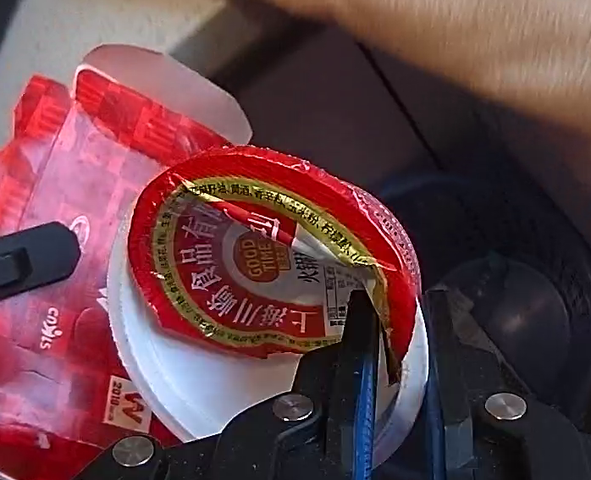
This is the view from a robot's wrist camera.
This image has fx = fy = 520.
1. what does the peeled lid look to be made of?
Thin printed foil
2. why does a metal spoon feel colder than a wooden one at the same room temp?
Metal conducts heat away from your hand faster than wood does.
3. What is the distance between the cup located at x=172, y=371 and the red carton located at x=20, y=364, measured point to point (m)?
~0.073 meters
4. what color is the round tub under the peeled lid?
The tub is white.
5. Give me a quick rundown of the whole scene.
A black gripper is at a round white tub whose red and gold printed lid is partly peeled up. Shiny red packaging lies on the left, and a dark round container sits on the right. A blurry patch that looks like bare skin crosses the top right.
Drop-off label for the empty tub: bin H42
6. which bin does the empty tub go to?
Bin H42
